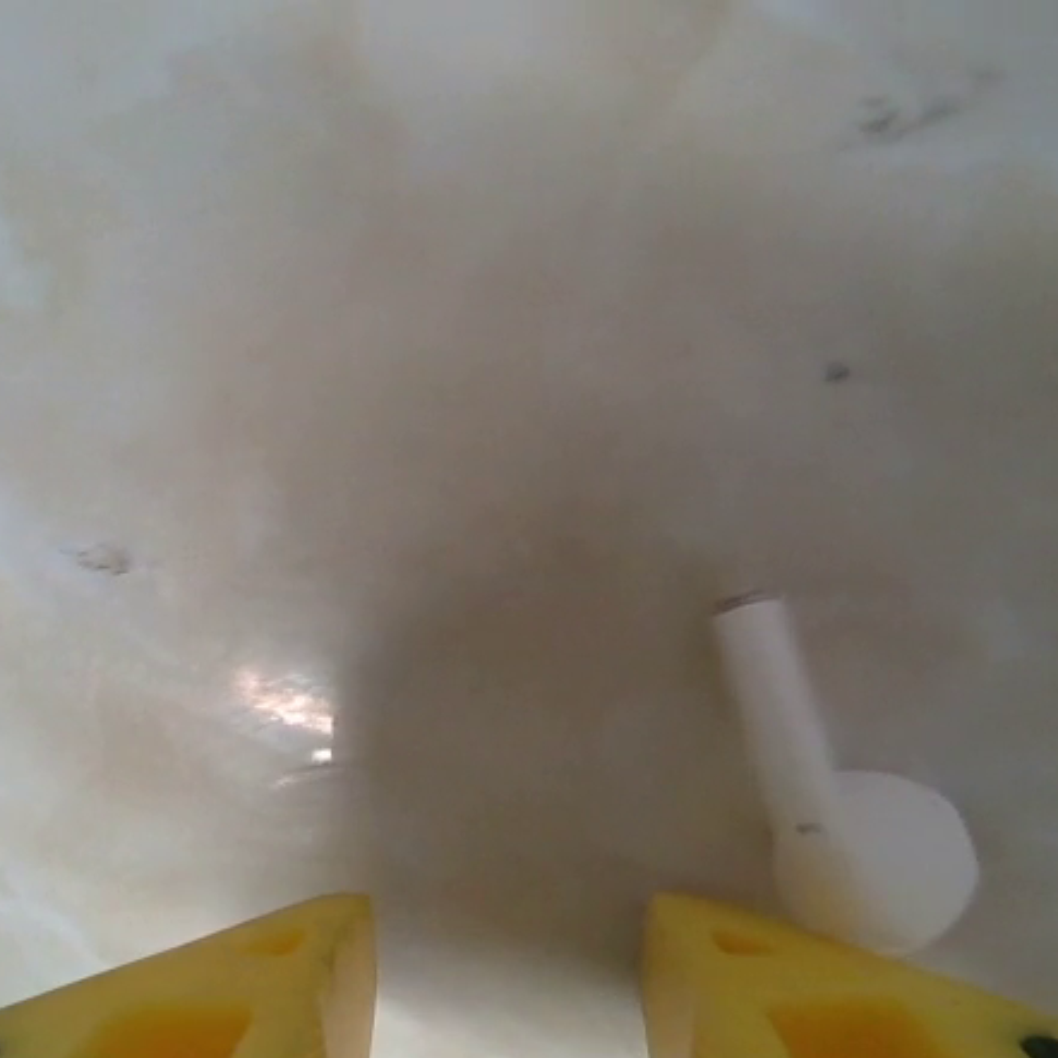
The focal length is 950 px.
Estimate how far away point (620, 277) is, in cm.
8.0
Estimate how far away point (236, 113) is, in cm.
8.3
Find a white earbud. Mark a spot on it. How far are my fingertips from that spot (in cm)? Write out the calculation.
Where the fingertips would meet: at (510, 940), depth: about 9.3 cm
White earbud: at (874, 850), depth: about 8.6 cm
Ahead = object depth - fingertip depth = 8.6 - 9.3 = -0.7 cm
Right of the fingertips: about 3.3 cm
Down from the fingertips: about -1.1 cm
Straight-line distance = sqrt(ahead^2 + right^2 + down^2) = sqrt((-0.7)^2 + 3.3^2 + (-1.1)^2) = 3.5 cm
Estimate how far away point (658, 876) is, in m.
0.092
